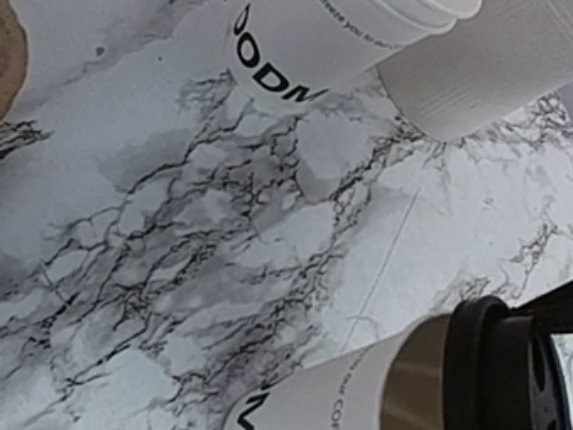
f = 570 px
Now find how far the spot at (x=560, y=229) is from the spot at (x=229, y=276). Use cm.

35.4 cm

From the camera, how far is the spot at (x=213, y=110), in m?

0.301 m

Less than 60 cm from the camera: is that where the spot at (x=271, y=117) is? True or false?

true

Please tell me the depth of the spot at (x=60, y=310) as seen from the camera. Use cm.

22.0 cm

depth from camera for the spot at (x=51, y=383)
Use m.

0.208 m

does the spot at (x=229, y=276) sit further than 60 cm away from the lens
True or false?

false

